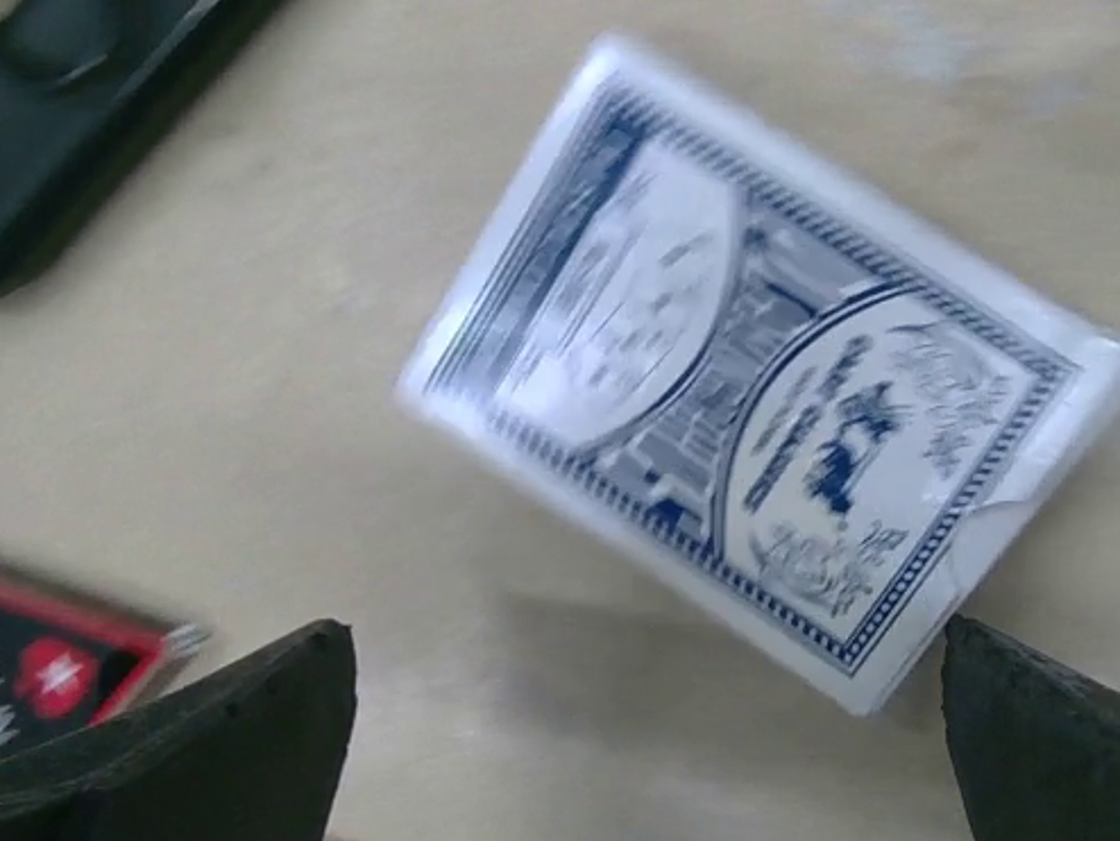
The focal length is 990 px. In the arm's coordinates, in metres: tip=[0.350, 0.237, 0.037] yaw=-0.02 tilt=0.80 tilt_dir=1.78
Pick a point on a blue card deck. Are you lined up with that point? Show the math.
Blue card deck: pixel (726, 357)
Going straight down, the gripper lands at: (674, 624)
Error right in the image ≈ 0.012 m
Error up in the image ≈ 0.044 m
Image right, in the arm's axes = (cos(yaw), sin(yaw)) = (cos(-0.02), sin(-0.02)) = (1.000, -0.020)
Image up, in the arm's axes = (-sin(yaw), cos(yaw)) = (0.020, 1.000)
Move = error right * image right + error up * image up = 0.012 * (1.000, -0.020) + 0.044 * (0.020, 1.000) = (0.013, 0.044) m
Goal = tip + move = (0.350, 0.237) + (0.013, 0.044) = (0.363, 0.281) m
Length of the move = sqrt(0.013^2 + 0.044^2) = 0.046 m
Lined up (within 0.02 m)? 0.046 >= 0.02, so no
